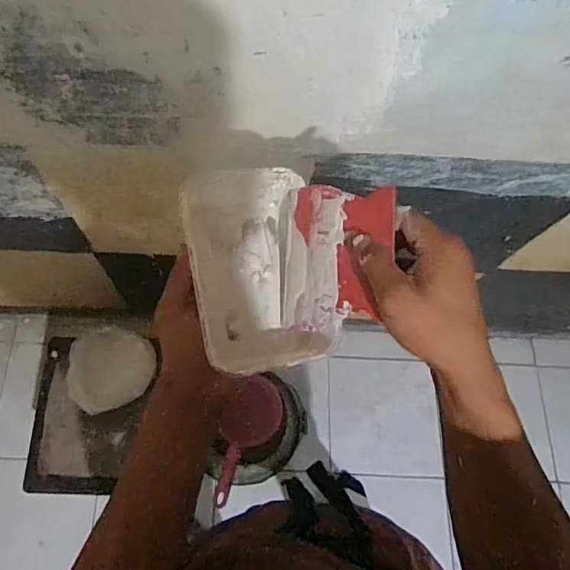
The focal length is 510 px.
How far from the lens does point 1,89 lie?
0.516 meters

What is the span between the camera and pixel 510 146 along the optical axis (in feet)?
2.052

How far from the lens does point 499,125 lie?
58.2cm

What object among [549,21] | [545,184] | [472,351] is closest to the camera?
[472,351]

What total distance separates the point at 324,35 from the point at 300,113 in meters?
0.117

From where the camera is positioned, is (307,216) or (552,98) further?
(552,98)

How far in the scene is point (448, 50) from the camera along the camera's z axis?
46.9 centimetres

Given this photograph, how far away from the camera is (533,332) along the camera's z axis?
4.921 ft

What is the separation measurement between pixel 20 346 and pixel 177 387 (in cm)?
110.6

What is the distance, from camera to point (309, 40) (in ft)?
1.489

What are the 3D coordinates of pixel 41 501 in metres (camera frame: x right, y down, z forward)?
(-0.656, 0.575, 1.405)

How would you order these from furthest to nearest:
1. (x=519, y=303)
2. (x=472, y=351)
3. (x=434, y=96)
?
(x=519, y=303)
(x=434, y=96)
(x=472, y=351)

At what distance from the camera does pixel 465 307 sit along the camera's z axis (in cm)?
36.3

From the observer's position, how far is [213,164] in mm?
637

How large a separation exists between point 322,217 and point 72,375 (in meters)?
0.709

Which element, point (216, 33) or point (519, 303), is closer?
point (216, 33)

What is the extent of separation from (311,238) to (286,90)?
0.184m

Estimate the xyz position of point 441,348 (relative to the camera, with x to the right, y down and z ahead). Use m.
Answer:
(0.105, 0.041, 0.360)

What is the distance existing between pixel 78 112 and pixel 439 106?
404 millimetres

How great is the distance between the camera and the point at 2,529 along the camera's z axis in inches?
51.87

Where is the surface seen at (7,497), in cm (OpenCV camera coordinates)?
(-71.5, 53.9, 133.5)

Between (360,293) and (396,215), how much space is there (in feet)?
0.220

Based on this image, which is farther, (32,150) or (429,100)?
(32,150)
